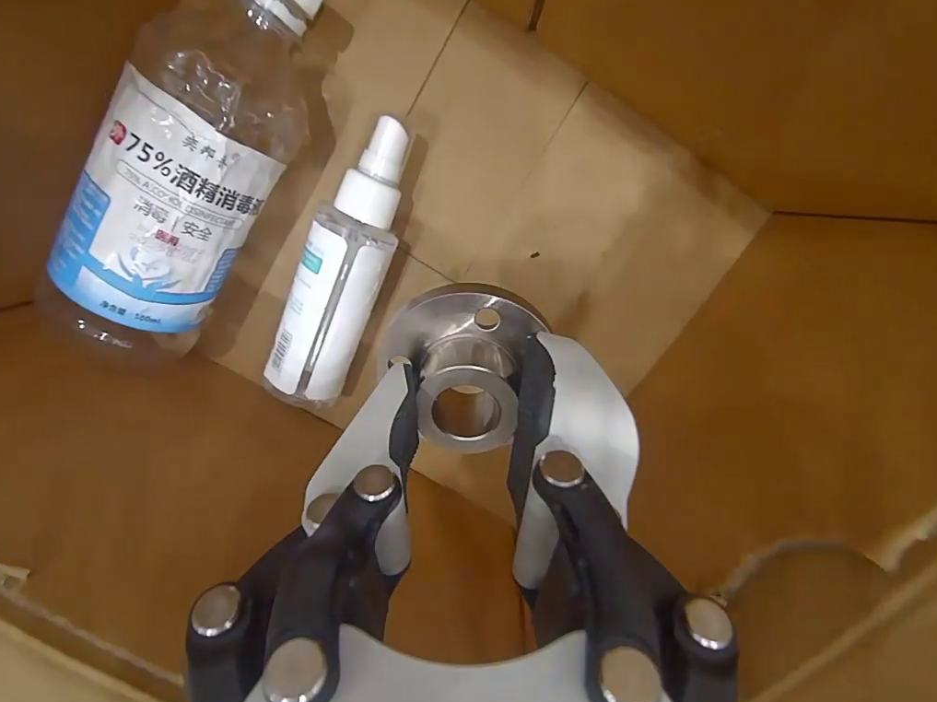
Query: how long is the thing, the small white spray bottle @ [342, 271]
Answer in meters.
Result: ~0.137 m.
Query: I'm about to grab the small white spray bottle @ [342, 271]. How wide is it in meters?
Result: ~0.037 m.
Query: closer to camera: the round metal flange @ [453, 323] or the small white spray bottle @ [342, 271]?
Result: The round metal flange.
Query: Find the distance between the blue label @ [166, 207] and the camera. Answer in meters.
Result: ~0.162 m.
